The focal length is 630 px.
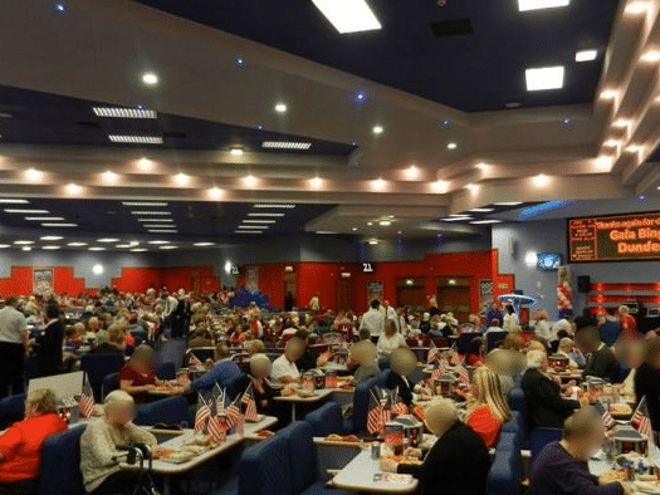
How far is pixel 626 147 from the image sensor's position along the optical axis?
985cm

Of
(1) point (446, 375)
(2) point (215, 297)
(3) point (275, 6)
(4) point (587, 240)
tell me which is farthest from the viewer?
(2) point (215, 297)

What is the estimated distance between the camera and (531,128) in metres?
10.1

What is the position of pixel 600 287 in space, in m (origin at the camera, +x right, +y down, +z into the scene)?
(6.82, 1.00, 15.59)

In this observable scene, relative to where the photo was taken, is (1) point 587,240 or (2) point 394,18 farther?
(1) point 587,240

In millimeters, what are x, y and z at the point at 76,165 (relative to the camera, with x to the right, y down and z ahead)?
(-4877, -1578, 12302)

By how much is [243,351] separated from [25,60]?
18.5 ft

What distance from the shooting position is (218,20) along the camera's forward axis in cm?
608

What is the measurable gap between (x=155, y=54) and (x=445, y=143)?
615 cm

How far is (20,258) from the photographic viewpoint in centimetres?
3195

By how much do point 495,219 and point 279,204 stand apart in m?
6.29

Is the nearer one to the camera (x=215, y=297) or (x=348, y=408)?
(x=348, y=408)

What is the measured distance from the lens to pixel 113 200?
14.3 meters

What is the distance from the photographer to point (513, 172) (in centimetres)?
1240

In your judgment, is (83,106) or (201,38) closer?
(201,38)

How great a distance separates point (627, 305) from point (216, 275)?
21.2 metres

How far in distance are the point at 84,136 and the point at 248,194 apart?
4.23 metres

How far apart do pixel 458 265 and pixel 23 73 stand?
754 inches

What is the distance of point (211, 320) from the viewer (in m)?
14.8

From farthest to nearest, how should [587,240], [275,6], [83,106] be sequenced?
[587,240]
[83,106]
[275,6]

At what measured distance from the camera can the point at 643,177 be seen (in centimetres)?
1104

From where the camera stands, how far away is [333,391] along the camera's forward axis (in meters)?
7.43

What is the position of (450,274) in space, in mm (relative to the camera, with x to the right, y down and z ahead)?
(4667, 1049, 24077)
